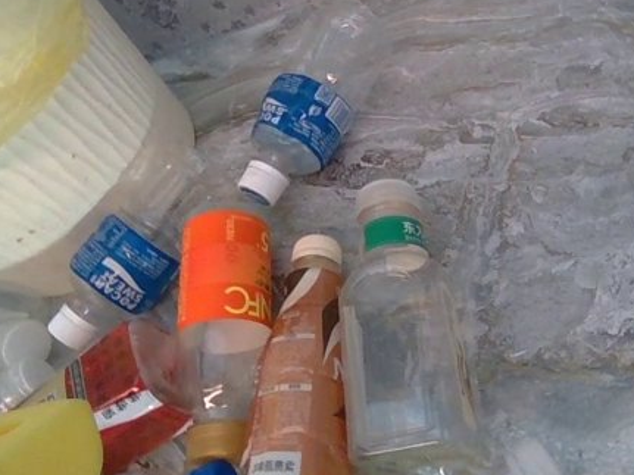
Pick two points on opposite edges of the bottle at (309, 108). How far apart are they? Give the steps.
Actual span ≈ 16.9 cm
Opposite edges: (253, 199), (369, 12)
Span in the image = √((369 − 253)² + (199 − 12)²) = 220 px
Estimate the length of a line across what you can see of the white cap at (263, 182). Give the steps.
Actual span ≈ 2.9 cm
Opposite edges: (245, 172), (282, 193)
Span in the image = √((282 − 245)² + (193 − 172)²) = 43 px
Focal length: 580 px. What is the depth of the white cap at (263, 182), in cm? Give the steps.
Depth = focal length × actual span ÷ span in the image = 580 × 2.9 ÷ 43 = 39.1 cm
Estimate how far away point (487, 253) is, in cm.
35.5
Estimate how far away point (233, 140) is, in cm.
49.3
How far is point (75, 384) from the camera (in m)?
0.331
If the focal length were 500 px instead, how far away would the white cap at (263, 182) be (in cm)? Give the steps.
Depth = focal length × actual span ÷ span in the image = 500 × 2.9 ÷ 43 = 33.7 cm
